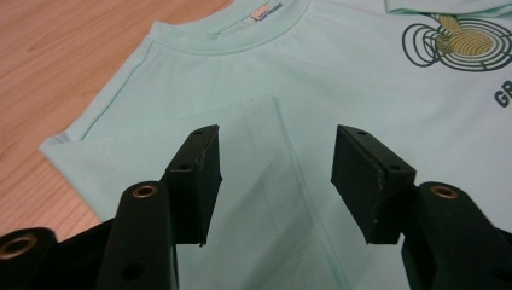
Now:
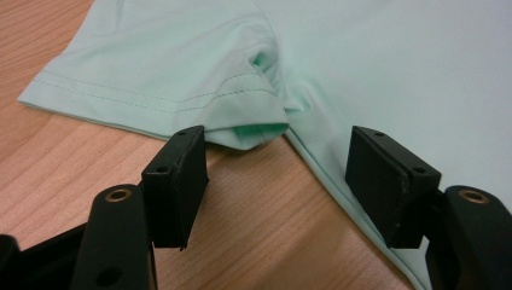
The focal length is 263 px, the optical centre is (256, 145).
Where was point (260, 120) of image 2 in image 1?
moved
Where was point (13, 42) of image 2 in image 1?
out of view
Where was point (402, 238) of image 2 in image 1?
on the gripper
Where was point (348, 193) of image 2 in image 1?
moved
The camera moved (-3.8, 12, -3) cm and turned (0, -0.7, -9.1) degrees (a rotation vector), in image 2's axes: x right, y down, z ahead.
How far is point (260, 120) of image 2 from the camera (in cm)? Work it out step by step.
Same point in image 1: it moved, so can't triangulate
Estimated depth ≈ 8.9 cm
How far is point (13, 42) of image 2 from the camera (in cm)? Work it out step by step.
Same point in image 1: out of view, so can't triangulate
Estimated depth ≈ 13.8 cm
